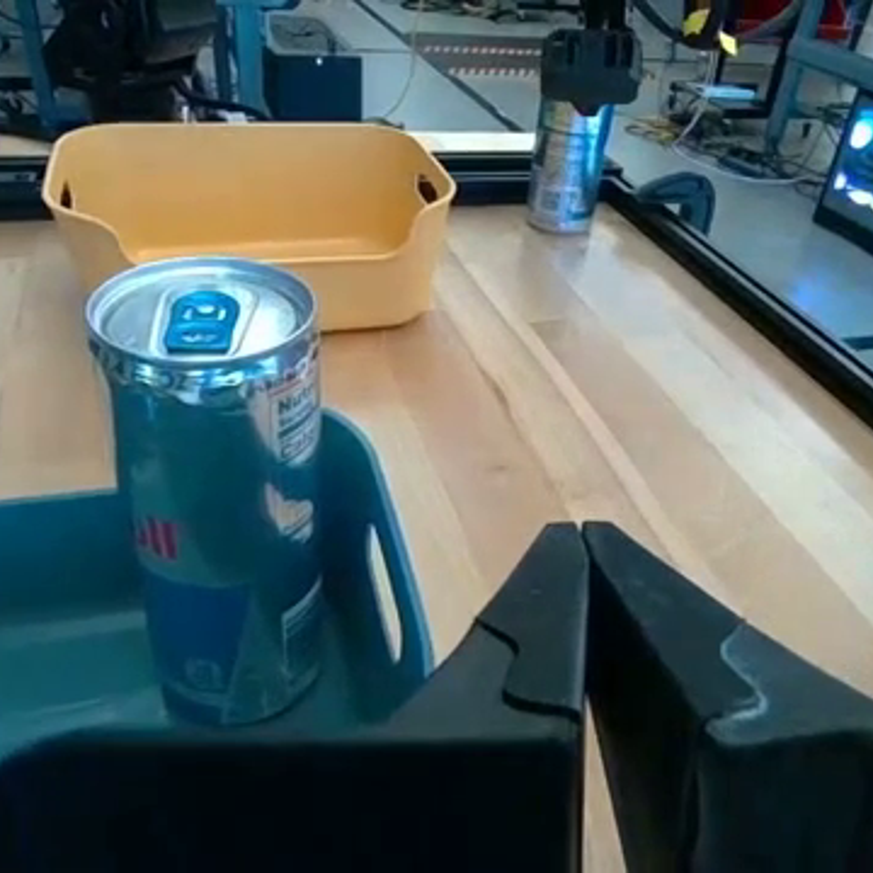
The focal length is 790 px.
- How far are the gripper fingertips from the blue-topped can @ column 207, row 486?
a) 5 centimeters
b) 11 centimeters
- b
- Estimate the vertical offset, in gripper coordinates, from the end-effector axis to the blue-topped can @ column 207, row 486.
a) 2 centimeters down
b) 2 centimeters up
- a
